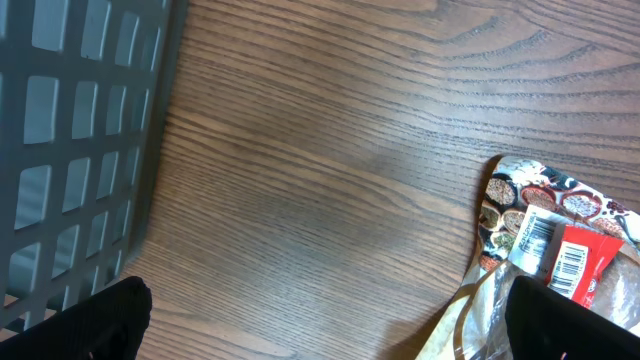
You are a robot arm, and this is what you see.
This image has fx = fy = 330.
[request] Range to the spot at column 54, row 267? In inches, please. Format: JSON
[reply] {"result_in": 7}
[request] in the picture how much farther away the spot at column 194, row 175 is than the spot at column 129, row 156
In inches, please. Format: JSON
[reply] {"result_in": 2}
[request] What distance is there between the spot at column 488, row 49 and the spot at column 54, row 267? In inches, please. Format: JSON
[reply] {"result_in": 11}
[request] Give me the depth of the spot at column 359, row 209. In inches, please. Format: JSON
[reply] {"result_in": 9}
[request] Say which is nearer to the lens: the spot at column 369, row 101 or the spot at column 542, row 326. Format: JSON
[reply] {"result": "spot at column 542, row 326"}
[request] How far is the spot at column 488, row 49 from me, looking through this camera? In inches, please. Format: JSON
[reply] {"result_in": 8}
